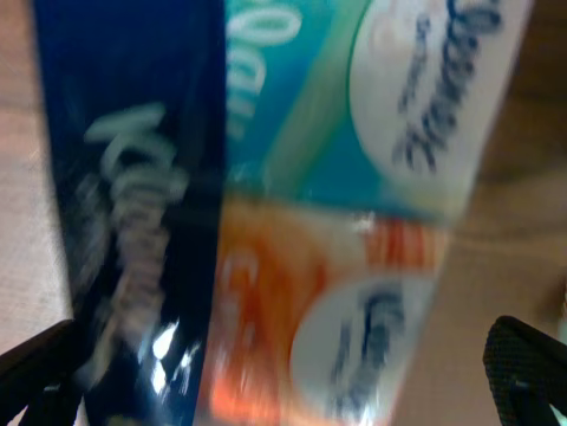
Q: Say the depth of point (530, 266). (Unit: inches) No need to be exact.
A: 5 in
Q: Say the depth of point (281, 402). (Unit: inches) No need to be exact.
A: 3 in
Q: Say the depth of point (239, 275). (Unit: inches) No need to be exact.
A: 3 in
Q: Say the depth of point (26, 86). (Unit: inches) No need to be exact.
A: 4 in
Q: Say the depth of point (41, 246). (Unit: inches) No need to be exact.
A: 5 in
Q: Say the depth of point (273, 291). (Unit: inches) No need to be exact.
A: 3 in
